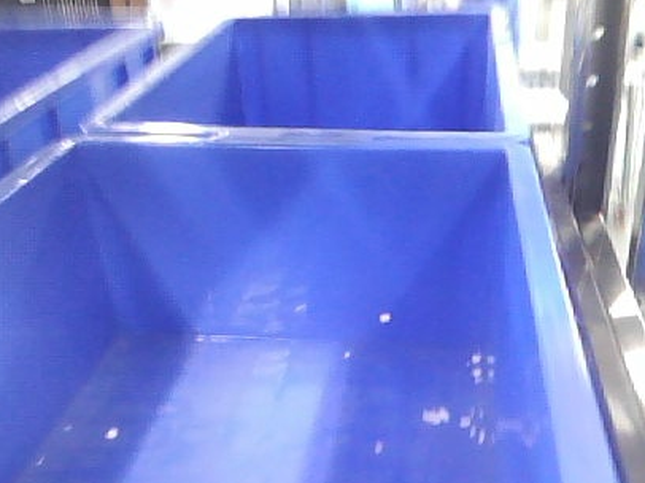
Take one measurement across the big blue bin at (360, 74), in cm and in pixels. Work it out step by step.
Real size ~ 33.4 cm
Opposite edges: (150, 71), (514, 77)
Size in pixels = sqrt((514 - 150)**2 + (77 - 71)**2) = 364 px
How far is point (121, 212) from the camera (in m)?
0.612
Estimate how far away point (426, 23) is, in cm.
100.1
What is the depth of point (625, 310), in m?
0.667
